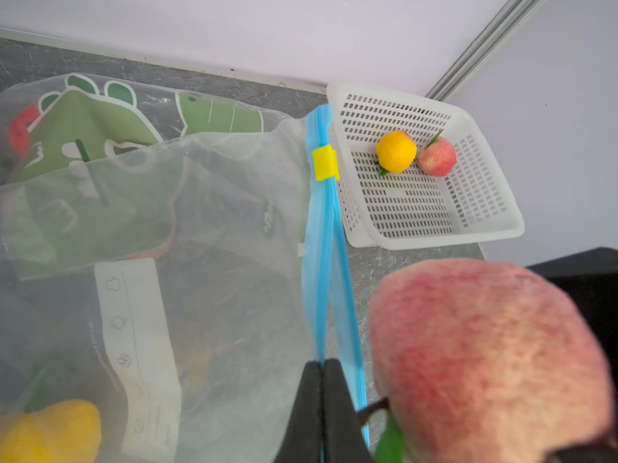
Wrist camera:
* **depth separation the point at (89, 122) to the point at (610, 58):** 15 centimetres.
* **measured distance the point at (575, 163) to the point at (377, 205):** 36 centimetres.
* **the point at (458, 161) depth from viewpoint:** 53 centimetres.
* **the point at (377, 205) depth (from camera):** 47 centimetres.
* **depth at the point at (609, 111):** 41 centimetres.
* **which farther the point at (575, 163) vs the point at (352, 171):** The point at (575, 163).
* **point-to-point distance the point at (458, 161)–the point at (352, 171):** 33 centimetres.
